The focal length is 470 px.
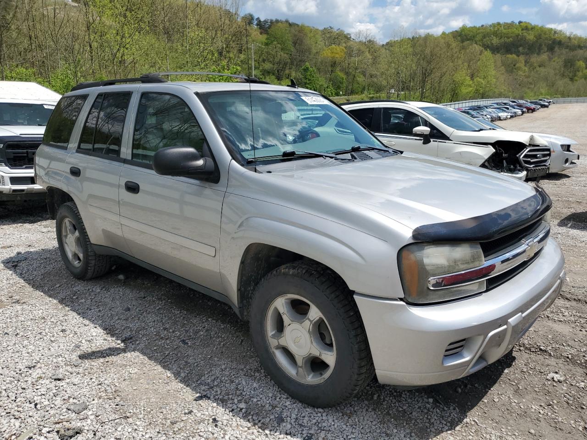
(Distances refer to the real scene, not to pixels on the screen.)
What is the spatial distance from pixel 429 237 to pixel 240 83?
2.40 m

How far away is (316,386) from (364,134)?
89.0 inches

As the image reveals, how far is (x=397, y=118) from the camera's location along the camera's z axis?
9047 millimetres

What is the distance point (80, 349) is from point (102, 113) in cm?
201

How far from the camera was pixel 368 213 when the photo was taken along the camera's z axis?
7.52 ft

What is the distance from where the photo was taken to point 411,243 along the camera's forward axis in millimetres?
2168

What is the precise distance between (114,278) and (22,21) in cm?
1835

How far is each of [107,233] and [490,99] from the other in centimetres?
7385

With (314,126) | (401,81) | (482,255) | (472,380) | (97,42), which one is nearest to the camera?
(482,255)

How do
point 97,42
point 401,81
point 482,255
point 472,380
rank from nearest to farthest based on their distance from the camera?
1. point 482,255
2. point 472,380
3. point 97,42
4. point 401,81

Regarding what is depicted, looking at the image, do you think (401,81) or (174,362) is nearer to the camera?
(174,362)

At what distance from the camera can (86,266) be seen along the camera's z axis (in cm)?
445

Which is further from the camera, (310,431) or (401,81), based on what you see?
(401,81)

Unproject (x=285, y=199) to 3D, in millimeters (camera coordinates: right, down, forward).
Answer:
(-45, -113, 2596)

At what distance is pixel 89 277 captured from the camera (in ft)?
15.0

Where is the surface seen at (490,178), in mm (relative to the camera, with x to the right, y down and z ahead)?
(1304, -275, 3094)

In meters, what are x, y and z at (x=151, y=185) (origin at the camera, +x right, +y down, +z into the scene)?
(-1.03, -0.25, 3.39)

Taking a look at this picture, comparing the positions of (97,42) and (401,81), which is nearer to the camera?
(97,42)

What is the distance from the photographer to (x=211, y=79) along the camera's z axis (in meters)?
12.8

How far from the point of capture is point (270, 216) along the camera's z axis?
2.62 m

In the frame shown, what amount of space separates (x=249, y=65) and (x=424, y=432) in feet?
18.3

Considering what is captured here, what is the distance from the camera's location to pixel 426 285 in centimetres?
217

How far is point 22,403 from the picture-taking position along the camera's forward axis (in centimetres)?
277
